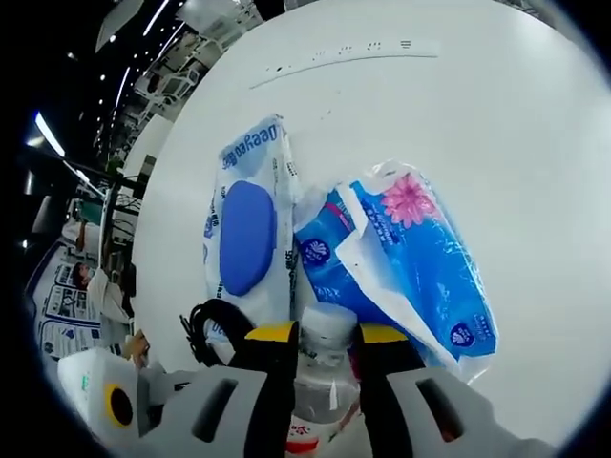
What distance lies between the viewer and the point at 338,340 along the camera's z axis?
98 millimetres

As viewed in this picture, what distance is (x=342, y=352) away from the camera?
10.1cm

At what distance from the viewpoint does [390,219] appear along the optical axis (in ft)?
0.389

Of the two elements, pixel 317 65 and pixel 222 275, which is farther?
pixel 317 65

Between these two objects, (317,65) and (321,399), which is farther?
(317,65)

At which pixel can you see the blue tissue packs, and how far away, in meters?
(410, 267), 0.107 meters

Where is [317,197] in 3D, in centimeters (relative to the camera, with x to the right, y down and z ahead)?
(-0.5, -2.9, 16.0)

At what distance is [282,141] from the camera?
171 mm

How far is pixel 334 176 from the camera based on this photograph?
0.544 ft

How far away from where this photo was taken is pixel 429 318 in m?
0.099

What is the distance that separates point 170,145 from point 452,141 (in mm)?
642

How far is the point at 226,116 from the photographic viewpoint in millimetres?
280

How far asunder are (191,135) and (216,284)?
36.0 cm

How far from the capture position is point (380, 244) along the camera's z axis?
0.097m

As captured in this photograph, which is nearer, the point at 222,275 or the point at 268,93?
the point at 222,275

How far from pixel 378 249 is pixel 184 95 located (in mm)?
4338

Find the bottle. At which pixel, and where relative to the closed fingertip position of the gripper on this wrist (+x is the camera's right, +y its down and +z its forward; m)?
(324, 372), offset (-0.011, 0.051, 0.000)

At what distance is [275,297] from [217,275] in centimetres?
8.4

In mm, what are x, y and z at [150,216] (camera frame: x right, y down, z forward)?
(-438, -43, 370)

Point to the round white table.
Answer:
(497,123)
